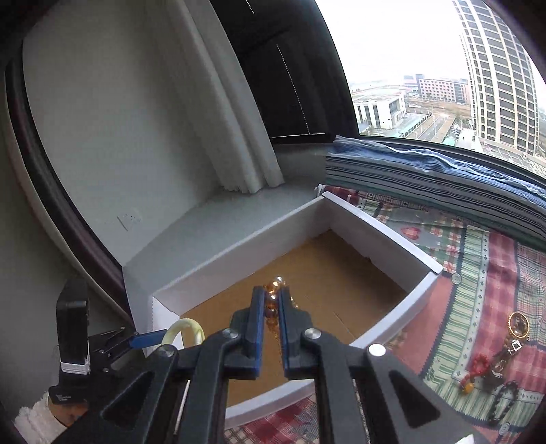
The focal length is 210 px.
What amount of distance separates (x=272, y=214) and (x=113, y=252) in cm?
75.3

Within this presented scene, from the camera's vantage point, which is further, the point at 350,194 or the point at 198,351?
the point at 350,194

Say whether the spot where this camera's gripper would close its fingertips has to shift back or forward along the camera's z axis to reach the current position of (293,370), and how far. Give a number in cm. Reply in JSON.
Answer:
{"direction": "back", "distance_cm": 6.4}

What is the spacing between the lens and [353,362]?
0.063 metres

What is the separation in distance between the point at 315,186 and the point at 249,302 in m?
0.478

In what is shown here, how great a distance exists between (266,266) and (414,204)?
431 mm

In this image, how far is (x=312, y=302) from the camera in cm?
38.6

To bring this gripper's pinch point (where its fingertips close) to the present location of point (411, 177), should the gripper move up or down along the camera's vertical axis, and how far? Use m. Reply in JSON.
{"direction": "up", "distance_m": 0.189}

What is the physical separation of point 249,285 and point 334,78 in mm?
685

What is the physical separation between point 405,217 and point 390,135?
12.45 inches

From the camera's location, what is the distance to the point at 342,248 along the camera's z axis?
458 mm

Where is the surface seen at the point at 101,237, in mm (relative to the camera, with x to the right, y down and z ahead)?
(-753, 7, 719)

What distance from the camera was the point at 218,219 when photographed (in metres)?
0.794

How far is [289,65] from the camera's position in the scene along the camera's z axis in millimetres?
587

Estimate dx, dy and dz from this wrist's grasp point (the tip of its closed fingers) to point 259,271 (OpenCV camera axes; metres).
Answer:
(-0.026, 0.046, 0.366)

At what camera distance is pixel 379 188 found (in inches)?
20.86

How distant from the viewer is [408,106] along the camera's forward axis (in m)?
0.447

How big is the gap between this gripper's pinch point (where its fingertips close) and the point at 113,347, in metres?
0.207

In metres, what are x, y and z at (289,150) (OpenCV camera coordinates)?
(0.080, -0.343, 0.786)

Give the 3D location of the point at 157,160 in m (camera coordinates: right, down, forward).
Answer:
(-0.502, -0.342, 0.803)

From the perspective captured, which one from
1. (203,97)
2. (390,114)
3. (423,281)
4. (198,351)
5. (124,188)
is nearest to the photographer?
(198,351)

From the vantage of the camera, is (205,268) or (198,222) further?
(198,222)

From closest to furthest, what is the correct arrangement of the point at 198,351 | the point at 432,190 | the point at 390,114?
the point at 198,351 < the point at 432,190 < the point at 390,114

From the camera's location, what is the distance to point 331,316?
0.348 meters

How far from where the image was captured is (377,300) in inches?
13.19

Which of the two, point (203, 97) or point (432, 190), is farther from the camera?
point (203, 97)

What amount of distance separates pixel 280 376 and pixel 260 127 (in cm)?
75.0
